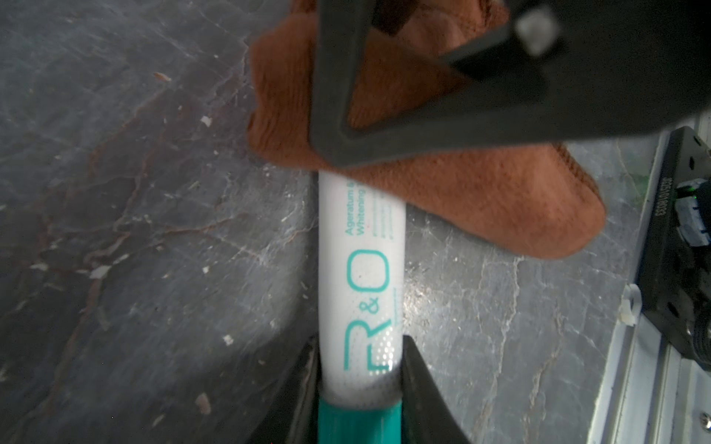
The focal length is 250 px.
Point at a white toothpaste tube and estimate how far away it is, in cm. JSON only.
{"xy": [361, 215], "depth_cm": 8.8}
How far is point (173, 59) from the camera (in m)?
0.110
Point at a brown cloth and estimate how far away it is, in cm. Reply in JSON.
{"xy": [519, 196], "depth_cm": 9.4}
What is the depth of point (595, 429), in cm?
13.2
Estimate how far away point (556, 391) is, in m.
0.130
